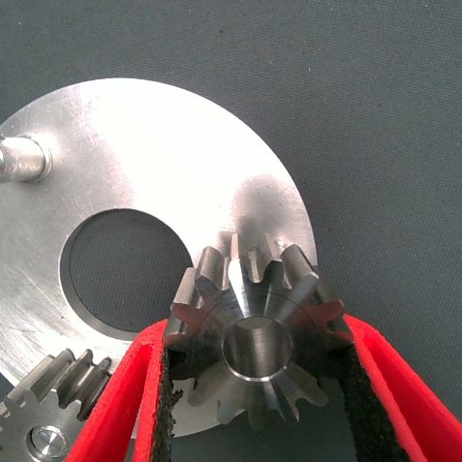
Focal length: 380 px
Please tell me whether the small silvery toothed gear at (249, 351) or the shiny round steel disc at (143, 145) is farther from the camera. shiny round steel disc
Before the grasp: does the small silvery toothed gear at (249, 351) fit within a 6.6 cm grip aperture? True or false? true
Please compute the straight-line distance between the small silvery toothed gear at (249, 351) and the shiny round steel disc at (143, 145). I need it in centimeters. Just the number. 7.9
